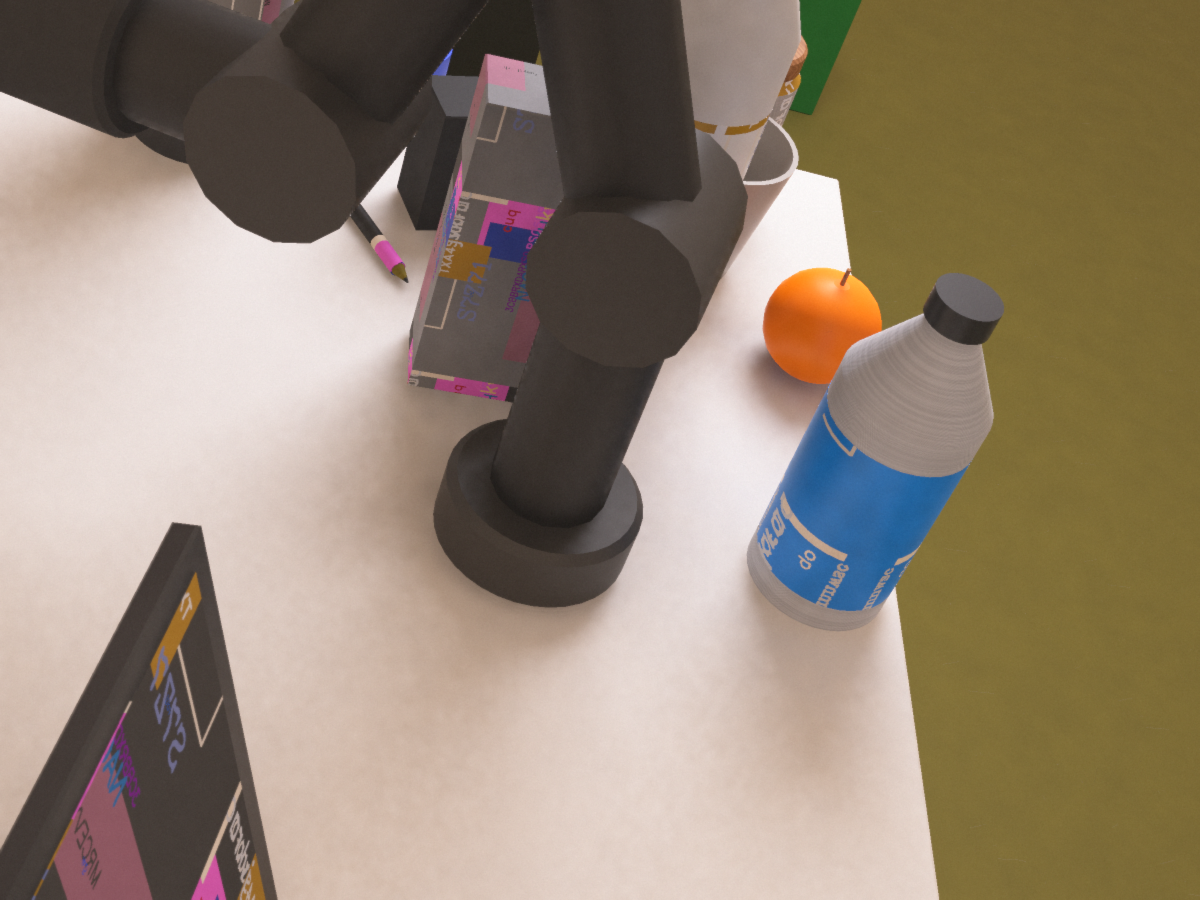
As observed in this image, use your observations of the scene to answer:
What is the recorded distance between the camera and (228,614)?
70.1cm

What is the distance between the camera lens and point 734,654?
2.508 ft

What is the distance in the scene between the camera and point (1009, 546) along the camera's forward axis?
225.3 centimetres

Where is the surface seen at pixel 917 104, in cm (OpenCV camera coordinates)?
(56.3, -61.3, 303.5)

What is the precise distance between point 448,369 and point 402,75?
23.2cm

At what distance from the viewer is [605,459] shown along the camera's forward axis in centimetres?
71.7

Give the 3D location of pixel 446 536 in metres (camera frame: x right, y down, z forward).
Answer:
(-0.067, 0.038, 0.749)

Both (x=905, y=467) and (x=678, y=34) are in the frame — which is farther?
(x=905, y=467)

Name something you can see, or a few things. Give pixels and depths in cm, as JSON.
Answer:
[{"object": "bottle", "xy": [879, 461], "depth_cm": 72.0}]

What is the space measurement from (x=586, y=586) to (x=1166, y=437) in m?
1.973

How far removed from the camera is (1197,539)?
2377mm

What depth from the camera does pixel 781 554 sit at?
77.8 centimetres

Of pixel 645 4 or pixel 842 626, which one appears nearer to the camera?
pixel 645 4

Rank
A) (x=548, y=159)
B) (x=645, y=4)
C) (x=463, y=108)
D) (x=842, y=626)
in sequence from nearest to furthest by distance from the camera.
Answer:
1. (x=645, y=4)
2. (x=548, y=159)
3. (x=842, y=626)
4. (x=463, y=108)

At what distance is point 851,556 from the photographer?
75.7cm

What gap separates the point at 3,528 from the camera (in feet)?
2.296

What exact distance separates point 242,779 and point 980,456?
1.973m

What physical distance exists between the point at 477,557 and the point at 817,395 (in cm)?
25.6
